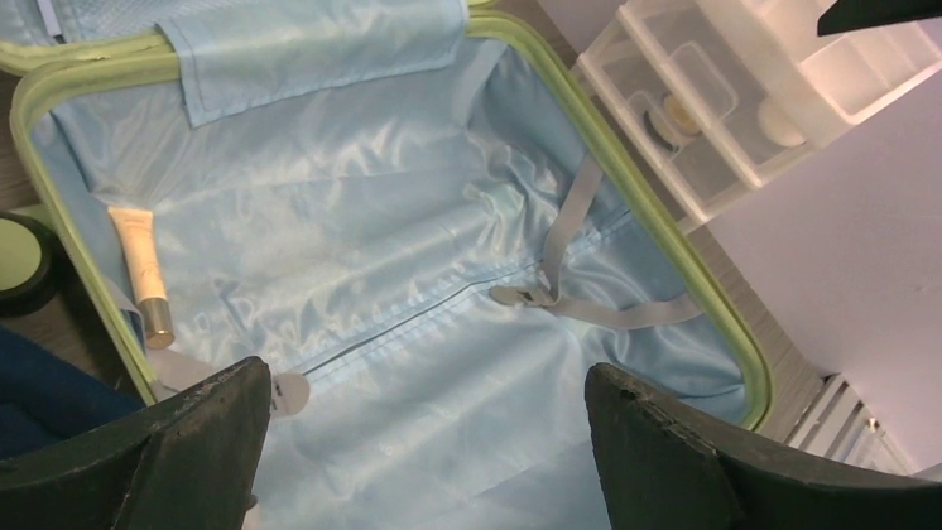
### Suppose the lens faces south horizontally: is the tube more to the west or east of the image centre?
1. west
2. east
2

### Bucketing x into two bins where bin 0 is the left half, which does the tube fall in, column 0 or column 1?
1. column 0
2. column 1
1

